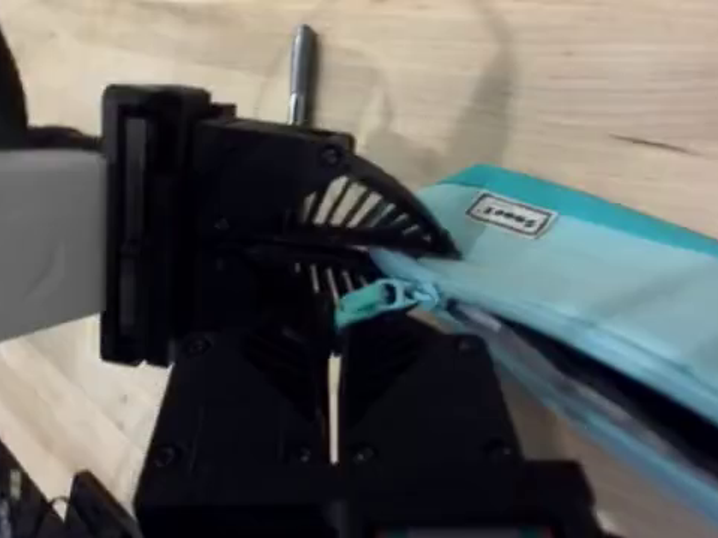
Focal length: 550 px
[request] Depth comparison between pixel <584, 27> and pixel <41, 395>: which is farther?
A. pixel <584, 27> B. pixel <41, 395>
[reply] B
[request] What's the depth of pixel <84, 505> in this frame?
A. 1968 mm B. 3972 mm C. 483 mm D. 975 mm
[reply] C
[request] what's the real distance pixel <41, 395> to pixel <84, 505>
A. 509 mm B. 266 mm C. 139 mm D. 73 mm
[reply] C
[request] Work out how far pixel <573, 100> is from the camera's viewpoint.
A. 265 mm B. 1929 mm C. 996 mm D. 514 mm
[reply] A
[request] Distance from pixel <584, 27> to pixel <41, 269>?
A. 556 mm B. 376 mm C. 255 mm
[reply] C
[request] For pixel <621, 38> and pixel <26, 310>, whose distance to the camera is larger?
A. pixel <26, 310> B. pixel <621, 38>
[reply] B
